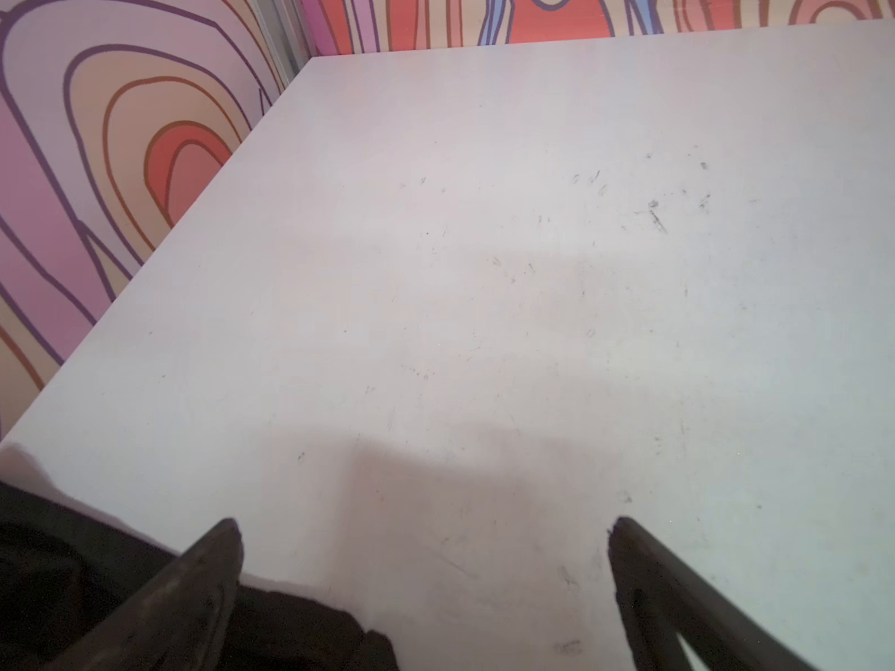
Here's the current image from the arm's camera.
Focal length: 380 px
**Tell me the horizontal and vertical moves to align the end effector with the black t-shirt located at column 1, row 570. Measure in millimeters. Number only. Count right and down as positive.**
-154, 47

**How far must you still advance to be level with the black t-shirt located at column 1, row 570? Measure in millimeters. Number only.**
27

